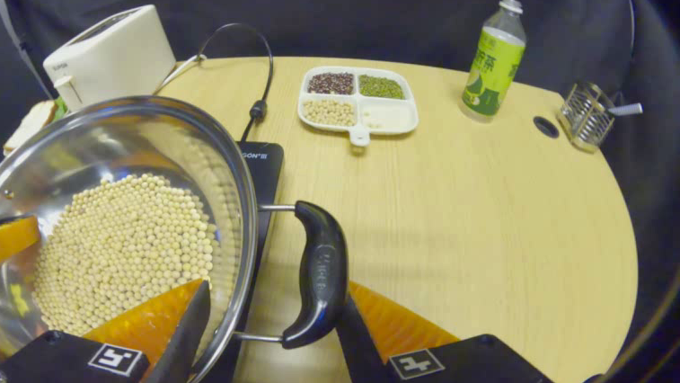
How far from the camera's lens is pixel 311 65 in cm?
45.5

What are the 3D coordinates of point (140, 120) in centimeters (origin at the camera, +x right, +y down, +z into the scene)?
(-15.9, -6.5, 18.7)

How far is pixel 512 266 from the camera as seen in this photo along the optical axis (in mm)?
254

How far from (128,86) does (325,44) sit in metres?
0.40

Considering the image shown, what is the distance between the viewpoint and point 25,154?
0.14 m

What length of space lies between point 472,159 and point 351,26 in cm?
38.5

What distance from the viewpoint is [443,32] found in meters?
0.50

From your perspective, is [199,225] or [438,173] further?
[438,173]

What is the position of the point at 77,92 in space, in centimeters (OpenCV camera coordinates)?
(-34.1, -15.1, 24.4)

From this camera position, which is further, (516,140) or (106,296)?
(516,140)

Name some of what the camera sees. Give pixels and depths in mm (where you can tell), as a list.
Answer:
- black cable (259,111)
- cooktop (257,160): 244 mm
- wire basket (586,115)
- pot (100,142): 189 mm
- green bottle (492,61): 304 mm

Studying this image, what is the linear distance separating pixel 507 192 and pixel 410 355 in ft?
0.99

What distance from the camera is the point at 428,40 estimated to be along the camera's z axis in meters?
0.52

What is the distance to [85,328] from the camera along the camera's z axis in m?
0.12

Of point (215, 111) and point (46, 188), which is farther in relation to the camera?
point (215, 111)

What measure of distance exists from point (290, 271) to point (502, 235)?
225mm

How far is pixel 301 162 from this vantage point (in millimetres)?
322

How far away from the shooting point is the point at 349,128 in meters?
0.33
